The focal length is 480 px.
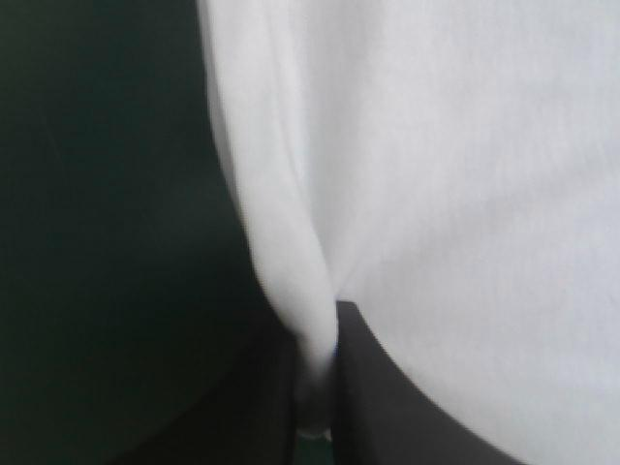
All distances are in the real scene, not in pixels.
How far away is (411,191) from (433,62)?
32mm

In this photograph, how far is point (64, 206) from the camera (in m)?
0.12

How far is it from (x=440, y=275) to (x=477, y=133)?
0.123 feet

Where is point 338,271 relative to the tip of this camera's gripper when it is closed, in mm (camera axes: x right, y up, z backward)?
(6, 16, 0)

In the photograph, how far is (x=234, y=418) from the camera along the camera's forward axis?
7.1 cm

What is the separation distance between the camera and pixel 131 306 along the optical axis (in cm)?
12.2

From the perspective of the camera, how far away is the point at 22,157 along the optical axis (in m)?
0.11

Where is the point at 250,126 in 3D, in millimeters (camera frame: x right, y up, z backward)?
(-14, 19, -111)

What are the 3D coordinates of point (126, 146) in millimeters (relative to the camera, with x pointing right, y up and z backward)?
(-43, 15, -114)

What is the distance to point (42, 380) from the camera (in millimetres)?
125

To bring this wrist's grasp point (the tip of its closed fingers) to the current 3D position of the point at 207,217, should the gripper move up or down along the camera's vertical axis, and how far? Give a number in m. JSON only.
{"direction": "up", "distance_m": 0.030}

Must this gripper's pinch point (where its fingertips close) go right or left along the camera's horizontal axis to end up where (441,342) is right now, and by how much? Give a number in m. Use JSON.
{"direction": "right", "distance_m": 0.034}

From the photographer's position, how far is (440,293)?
0.413 ft

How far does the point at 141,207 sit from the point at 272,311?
41mm

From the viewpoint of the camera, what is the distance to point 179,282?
121mm

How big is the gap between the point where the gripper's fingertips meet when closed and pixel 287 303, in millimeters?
18

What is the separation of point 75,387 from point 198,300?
40mm

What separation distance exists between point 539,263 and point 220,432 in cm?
9.5

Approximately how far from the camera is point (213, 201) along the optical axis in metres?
0.12

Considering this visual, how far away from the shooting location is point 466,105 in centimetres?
12.0

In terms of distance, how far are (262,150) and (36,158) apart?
53 millimetres

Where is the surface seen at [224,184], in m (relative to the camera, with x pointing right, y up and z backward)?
(-0.021, 0.006, -0.117)
